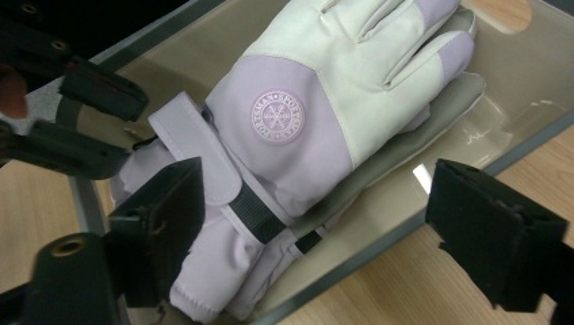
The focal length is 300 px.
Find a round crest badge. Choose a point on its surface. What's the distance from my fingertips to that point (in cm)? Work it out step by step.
Where the fingertips would meet: at (309, 179), depth ~ 11.2 cm
Round crest badge: at (278, 114), depth ~ 16.2 cm
Forward = object depth - fingertip depth = 16.2 - 11.2 = 5.0 cm
Right of the fingertips ~ -1.3 cm
Down from the fingertips ~ -3.3 cm
Straight-line distance = sqrt(forward**2 + right**2 + down**2) = sqrt(5.0**2 + (-1.3)**2 + (-3.3)**2) = 6.1 cm
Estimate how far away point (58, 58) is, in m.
0.146
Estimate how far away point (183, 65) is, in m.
0.224
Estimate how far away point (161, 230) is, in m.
0.068
